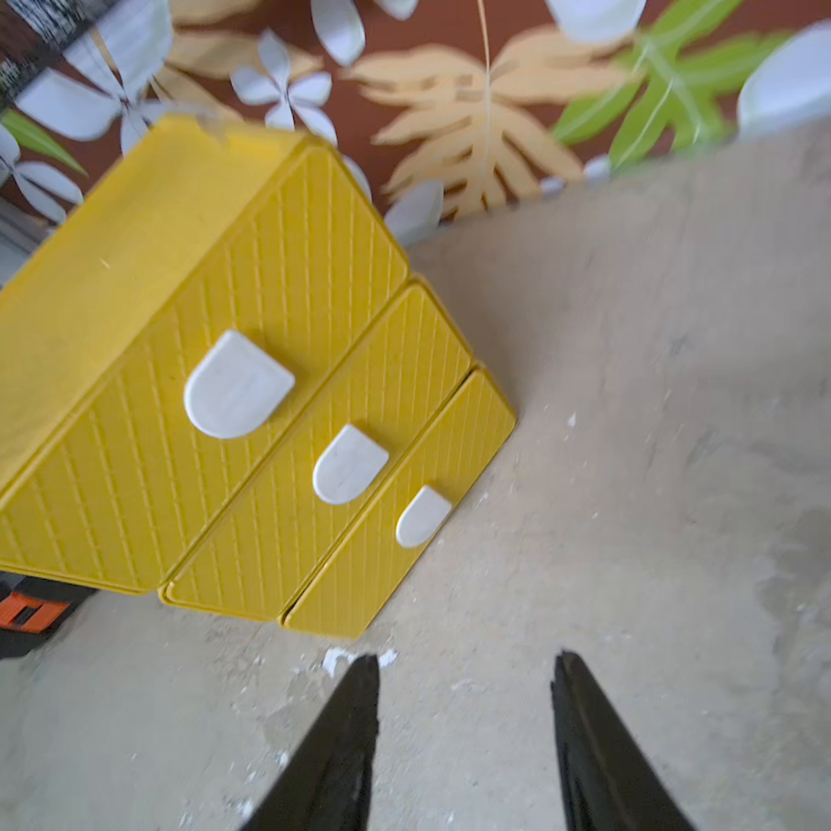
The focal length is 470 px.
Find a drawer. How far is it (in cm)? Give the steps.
Location: (458, 445)
Edge pixels: (316, 633), (498, 391)
Apparent span = sqrt((498 - 316)^2 + (633 - 391)^2) = 303 px
Real span: about 18.2 cm
Depth = focal length * real span / apparent span = 470 * 18.2 / 303 = 28.2 cm
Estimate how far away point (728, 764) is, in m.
0.213
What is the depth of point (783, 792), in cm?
20.2
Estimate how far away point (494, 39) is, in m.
0.378
